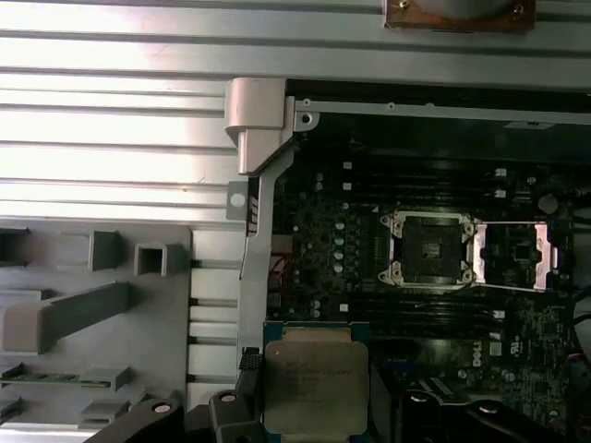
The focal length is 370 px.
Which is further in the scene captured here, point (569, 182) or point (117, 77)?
point (117, 77)

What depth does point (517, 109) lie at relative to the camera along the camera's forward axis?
215 millimetres

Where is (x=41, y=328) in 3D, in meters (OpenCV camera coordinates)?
(-0.165, 0.067, 0.237)

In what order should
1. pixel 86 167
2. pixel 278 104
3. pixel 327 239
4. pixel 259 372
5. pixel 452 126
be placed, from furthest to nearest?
pixel 86 167 → pixel 327 239 → pixel 452 126 → pixel 278 104 → pixel 259 372

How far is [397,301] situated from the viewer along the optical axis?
1.179 ft

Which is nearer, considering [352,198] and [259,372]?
[259,372]

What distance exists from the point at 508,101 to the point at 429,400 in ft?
0.610

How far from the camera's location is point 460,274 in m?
0.357

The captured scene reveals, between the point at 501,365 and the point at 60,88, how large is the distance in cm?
54.1

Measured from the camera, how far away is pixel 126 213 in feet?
1.266

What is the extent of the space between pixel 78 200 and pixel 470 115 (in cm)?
37.8

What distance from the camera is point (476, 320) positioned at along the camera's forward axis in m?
0.356

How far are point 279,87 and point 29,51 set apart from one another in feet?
1.142

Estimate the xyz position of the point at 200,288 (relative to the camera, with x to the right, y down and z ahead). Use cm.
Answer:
(-9.7, 6.6, 38.2)

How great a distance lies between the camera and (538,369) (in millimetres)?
358

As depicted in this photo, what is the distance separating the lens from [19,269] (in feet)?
1.235

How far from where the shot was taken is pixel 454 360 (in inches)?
14.14
